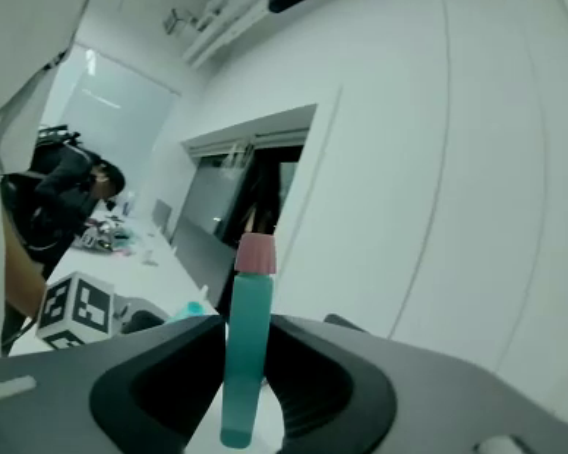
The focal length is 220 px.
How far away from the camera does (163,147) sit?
192.0 centimetres

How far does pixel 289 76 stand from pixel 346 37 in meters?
0.373

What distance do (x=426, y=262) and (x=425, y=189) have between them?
0.661 feet

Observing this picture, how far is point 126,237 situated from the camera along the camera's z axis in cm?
94.3

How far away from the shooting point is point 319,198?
83.0 centimetres

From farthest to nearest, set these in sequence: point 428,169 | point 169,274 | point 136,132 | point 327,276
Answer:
point 136,132
point 169,274
point 327,276
point 428,169

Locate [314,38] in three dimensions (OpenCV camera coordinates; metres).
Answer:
(0.207, -1.034, 0.990)

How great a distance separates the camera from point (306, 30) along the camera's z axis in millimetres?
1042

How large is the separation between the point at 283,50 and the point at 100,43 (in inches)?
71.85

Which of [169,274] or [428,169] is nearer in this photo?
[428,169]

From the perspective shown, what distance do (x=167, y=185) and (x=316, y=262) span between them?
189.2cm

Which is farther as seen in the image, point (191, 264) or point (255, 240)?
point (191, 264)

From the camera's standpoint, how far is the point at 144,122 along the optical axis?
5.702 ft

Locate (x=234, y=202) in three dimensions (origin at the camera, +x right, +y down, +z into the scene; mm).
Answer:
(-341, -167, 1510)

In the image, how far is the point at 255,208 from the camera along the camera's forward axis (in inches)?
60.70

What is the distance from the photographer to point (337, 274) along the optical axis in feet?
2.407

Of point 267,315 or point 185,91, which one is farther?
point 185,91

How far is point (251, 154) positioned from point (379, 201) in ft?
3.435

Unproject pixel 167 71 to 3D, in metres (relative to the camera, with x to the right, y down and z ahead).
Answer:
(-1.143, -1.580, 1.711)

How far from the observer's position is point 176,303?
0.695 metres

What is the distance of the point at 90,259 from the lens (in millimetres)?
673

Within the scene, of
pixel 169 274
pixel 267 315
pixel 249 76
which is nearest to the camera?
pixel 267 315

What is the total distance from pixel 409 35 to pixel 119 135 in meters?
2.304
